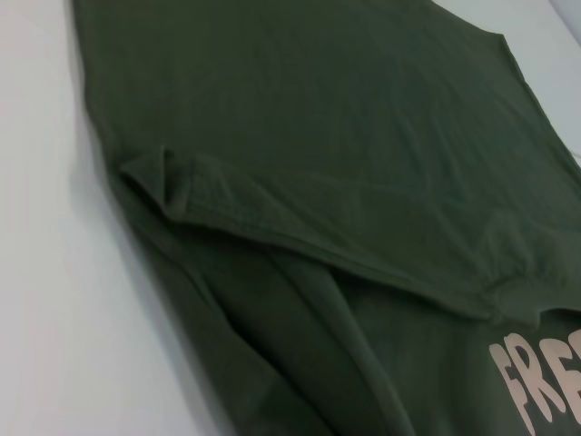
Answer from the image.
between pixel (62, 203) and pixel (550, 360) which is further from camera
Pixel (550, 360)

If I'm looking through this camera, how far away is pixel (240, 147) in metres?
~0.271 m

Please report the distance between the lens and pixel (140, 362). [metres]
~0.187 m

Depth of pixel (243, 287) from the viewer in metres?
~0.223 m

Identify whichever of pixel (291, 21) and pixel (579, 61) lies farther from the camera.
Pixel (579, 61)

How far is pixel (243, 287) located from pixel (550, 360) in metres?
~0.223 m

